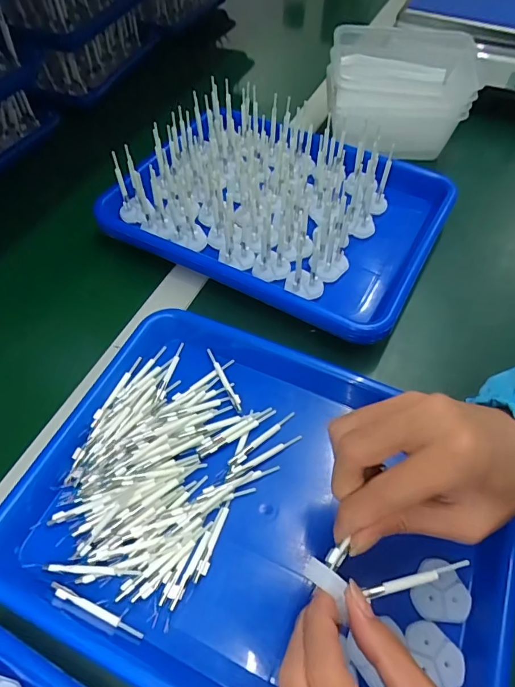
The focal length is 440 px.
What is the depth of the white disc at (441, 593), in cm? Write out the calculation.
Edge pixels: (439, 559), (439, 622)
Actual span ~ 4.2 cm
Span in the image = 622 - 559 = 63 px
Distance from the camera = focal length * actual span / span in the image = 440 * 4.2 / 63 = 29.3 cm
